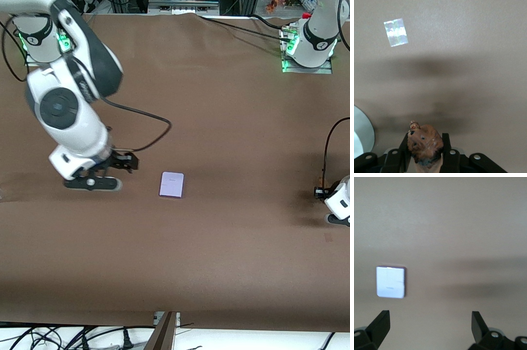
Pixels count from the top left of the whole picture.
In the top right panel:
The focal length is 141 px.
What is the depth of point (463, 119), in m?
0.211
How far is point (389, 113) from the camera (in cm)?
20.6
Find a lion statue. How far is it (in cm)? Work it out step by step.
Pixel: (424, 144)
Endpoints: (408, 147), (443, 147)
Size in the image = 443 - 408 = 35 px
True size: about 3.4 cm
Depth = focal length * true size / size in the image = 141 * 3.4 / 35 = 13.7 cm
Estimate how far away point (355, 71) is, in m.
0.187
